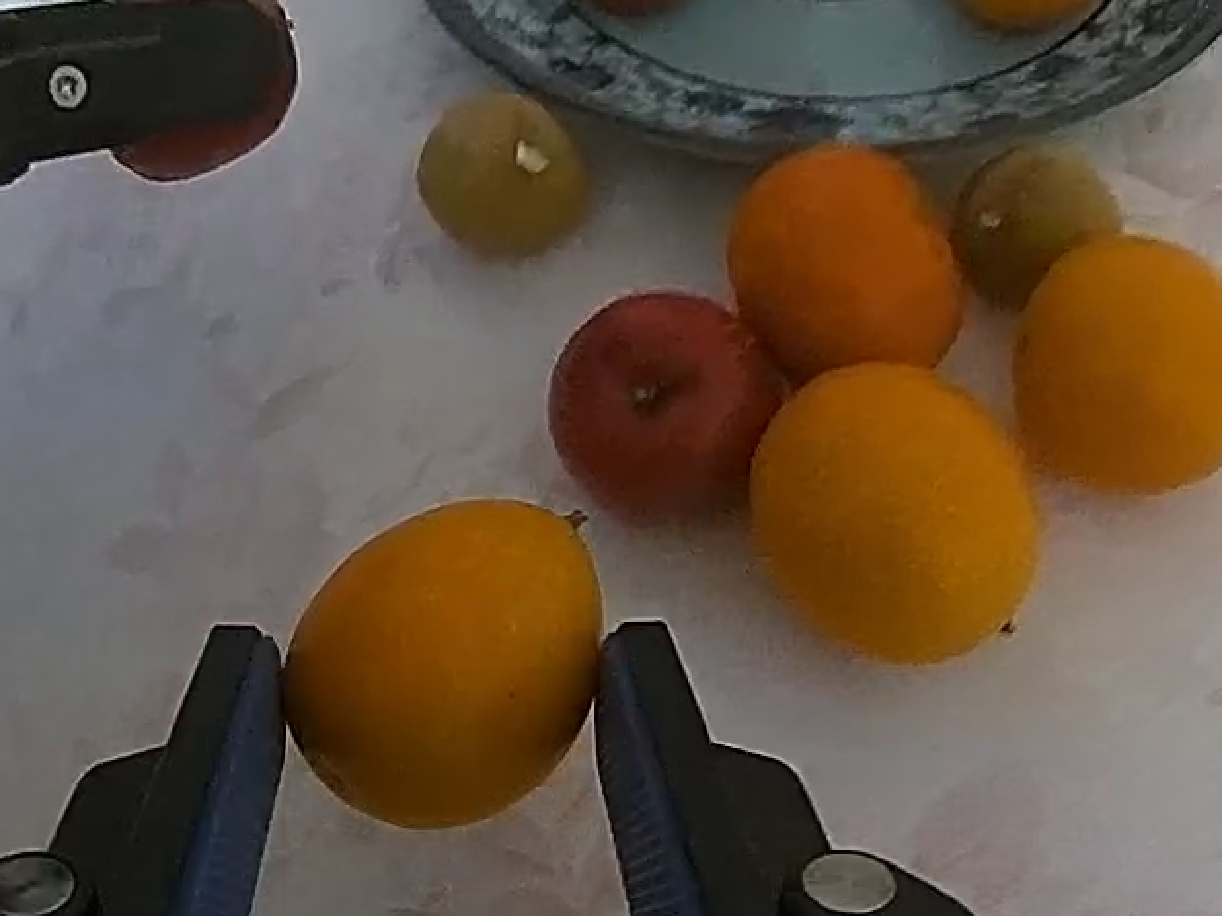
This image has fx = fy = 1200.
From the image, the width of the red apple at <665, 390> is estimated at 2.8cm.
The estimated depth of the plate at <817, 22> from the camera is 20.5cm.
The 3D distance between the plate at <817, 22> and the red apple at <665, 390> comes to 9.4cm.
